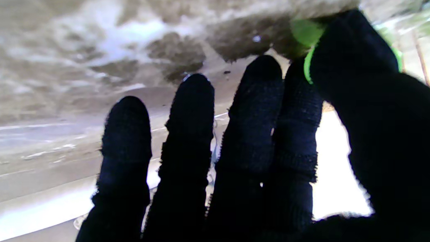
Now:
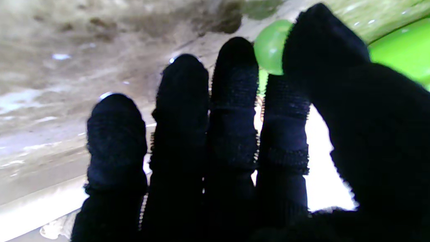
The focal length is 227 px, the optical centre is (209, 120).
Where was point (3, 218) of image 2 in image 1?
[40, 205]
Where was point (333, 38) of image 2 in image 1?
on the gripper
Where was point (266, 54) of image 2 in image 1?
moved
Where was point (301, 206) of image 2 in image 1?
on the gripper
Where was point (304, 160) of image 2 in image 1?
on the gripper
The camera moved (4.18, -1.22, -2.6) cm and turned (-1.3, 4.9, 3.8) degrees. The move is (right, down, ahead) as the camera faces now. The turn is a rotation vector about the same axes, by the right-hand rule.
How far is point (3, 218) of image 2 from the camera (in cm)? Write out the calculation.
Same point in image 1: (40, 205)
Lens distortion: too large to triangulate
Estimated depth ≈ 31.1 cm
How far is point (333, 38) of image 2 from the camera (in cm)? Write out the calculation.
Same point in image 1: it moves with the camera, so can't triangulate
Estimated depth ≈ 6.7 cm
